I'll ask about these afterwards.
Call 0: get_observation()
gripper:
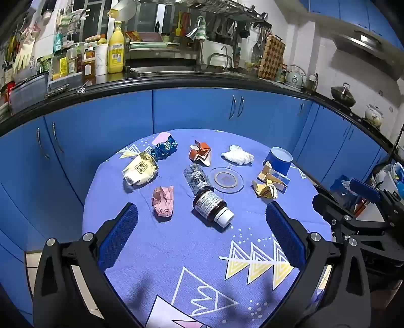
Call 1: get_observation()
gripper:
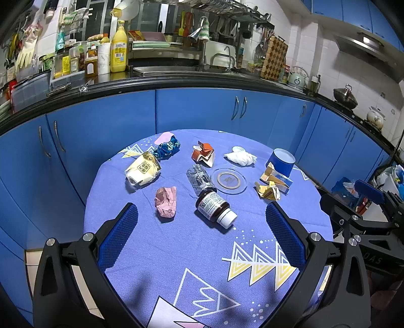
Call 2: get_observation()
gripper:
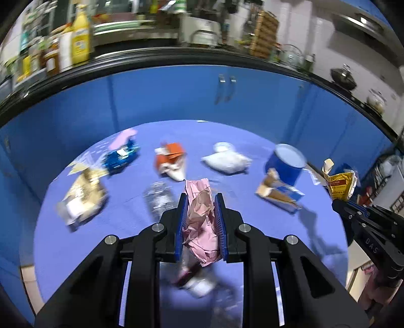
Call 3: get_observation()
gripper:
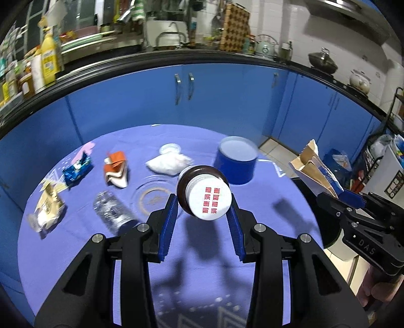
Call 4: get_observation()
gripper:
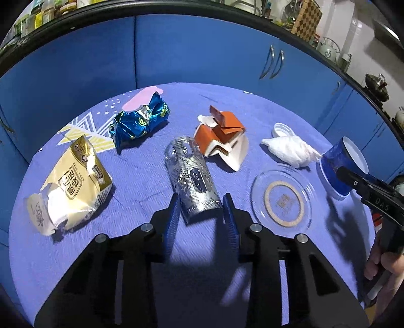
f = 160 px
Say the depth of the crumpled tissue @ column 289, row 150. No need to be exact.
17 centimeters
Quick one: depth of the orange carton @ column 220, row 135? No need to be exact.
16 centimeters
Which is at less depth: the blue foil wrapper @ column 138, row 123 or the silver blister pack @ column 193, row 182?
the silver blister pack
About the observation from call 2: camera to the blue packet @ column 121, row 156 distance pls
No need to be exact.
25 centimeters
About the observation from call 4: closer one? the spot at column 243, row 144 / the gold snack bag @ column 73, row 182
the gold snack bag @ column 73, row 182
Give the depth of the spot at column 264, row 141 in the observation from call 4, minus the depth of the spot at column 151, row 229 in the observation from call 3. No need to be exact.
11 centimeters
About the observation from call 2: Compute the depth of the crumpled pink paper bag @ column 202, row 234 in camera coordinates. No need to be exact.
10 centimeters
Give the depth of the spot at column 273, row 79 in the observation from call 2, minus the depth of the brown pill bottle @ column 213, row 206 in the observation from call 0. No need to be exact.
39 centimeters
